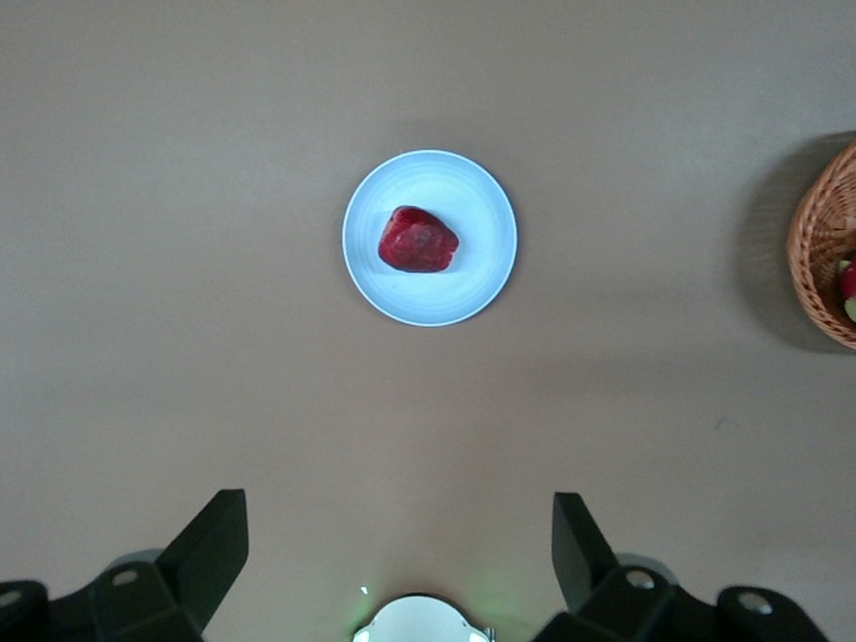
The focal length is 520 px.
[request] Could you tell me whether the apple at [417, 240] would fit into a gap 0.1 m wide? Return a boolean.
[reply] true
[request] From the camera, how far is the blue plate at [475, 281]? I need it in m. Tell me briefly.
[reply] About 0.611 m from the camera.
